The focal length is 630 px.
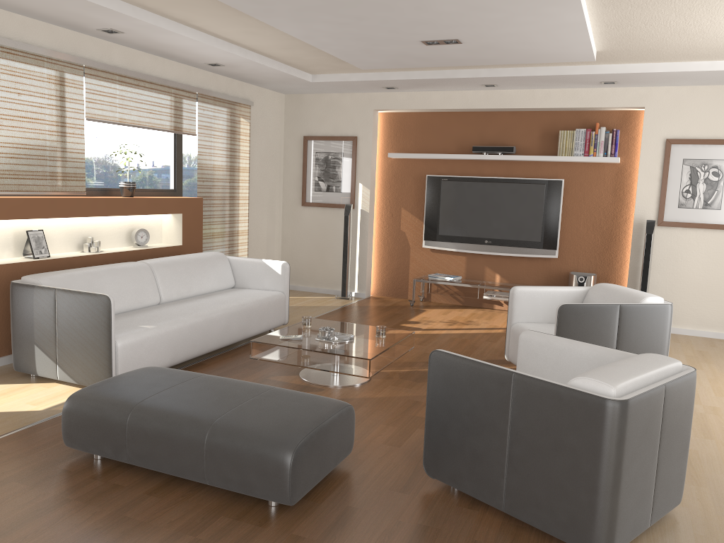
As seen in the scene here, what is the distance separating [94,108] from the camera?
5.20m

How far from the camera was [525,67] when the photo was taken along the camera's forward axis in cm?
607

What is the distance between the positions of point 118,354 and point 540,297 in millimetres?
3113

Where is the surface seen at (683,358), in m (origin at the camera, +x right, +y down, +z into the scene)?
(2.82, 0.77, 5.51)

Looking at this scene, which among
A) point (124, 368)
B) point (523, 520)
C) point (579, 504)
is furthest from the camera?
point (124, 368)

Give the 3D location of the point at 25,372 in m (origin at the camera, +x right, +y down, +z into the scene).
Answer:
(-2.26, 0.68, 4.21)

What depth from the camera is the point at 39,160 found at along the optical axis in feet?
15.6

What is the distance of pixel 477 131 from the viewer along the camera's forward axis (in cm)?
735

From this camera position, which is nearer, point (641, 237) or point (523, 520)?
point (523, 520)

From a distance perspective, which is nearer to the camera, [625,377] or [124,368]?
[625,377]

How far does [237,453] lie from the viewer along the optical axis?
2639mm

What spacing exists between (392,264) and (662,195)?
3179 millimetres

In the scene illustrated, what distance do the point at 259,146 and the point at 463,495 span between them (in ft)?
18.4

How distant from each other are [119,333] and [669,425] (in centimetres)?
320

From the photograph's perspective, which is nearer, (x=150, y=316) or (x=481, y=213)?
(x=150, y=316)

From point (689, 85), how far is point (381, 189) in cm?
353

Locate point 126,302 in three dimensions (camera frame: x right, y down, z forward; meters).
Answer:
(-1.78, 0.23, 4.75)

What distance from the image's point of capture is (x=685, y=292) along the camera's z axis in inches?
254

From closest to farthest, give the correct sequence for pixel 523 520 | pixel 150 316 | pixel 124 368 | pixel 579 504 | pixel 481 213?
pixel 579 504, pixel 523 520, pixel 124 368, pixel 150 316, pixel 481 213

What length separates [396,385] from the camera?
4.43 m

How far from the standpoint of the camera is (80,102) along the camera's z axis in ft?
16.6

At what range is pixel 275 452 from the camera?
258 cm

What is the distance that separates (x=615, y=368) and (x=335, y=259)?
5.67 metres
